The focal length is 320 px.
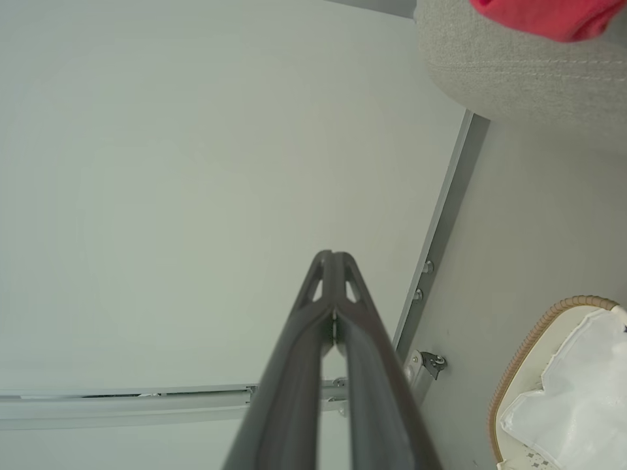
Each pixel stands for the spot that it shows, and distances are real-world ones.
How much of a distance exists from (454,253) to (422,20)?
0.596 m

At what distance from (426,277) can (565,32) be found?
855mm

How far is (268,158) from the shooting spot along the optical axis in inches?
25.60

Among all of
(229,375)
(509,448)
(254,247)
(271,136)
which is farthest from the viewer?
(229,375)

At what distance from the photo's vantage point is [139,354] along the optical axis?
2.742 ft

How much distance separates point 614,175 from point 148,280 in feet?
2.899

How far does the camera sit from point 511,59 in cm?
21.3

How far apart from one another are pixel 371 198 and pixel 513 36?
521mm

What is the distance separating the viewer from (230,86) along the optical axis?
580 mm

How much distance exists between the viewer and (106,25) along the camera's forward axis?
0.511m

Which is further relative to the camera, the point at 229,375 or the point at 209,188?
the point at 229,375

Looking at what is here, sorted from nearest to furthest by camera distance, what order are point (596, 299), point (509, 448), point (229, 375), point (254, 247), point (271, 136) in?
1. point (596, 299)
2. point (509, 448)
3. point (271, 136)
4. point (254, 247)
5. point (229, 375)

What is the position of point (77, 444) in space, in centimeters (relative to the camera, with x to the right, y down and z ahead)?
(-57.8, 51.3, 77.2)

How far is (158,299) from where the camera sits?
0.765 metres

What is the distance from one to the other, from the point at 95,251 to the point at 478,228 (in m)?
0.840

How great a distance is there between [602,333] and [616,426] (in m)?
0.122

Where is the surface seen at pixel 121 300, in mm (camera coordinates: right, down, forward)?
(-446, 153, 752)

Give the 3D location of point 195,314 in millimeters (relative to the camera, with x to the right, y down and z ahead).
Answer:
(-291, 197, 801)

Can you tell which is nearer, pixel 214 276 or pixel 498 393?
pixel 498 393

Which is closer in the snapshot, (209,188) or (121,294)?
(209,188)

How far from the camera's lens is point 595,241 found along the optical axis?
45.5 centimetres

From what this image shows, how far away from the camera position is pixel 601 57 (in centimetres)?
15.2

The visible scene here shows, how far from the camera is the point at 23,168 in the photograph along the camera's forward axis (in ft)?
1.930
